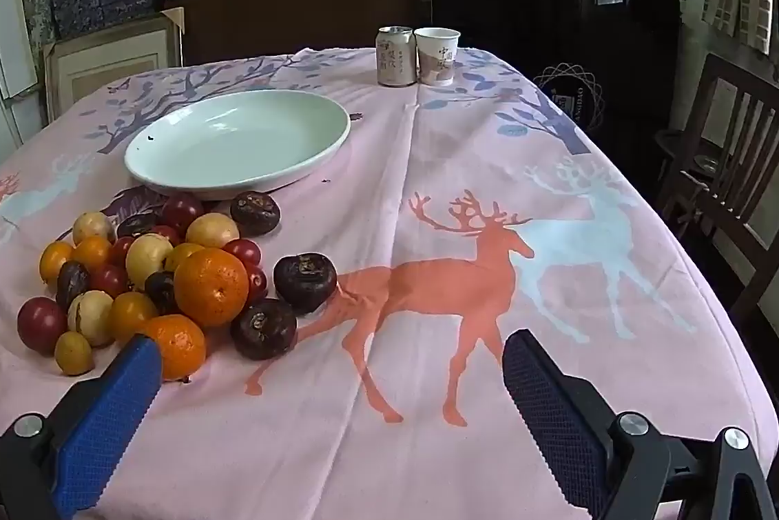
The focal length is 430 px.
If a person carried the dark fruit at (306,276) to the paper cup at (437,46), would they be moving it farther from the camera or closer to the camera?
Farther

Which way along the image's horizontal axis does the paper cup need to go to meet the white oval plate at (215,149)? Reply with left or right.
Left

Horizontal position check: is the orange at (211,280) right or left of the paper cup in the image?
Left

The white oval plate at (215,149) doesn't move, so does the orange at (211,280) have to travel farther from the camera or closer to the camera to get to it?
Farther

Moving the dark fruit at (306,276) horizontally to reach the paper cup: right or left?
Right

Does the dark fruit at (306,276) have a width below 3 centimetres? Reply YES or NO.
NO

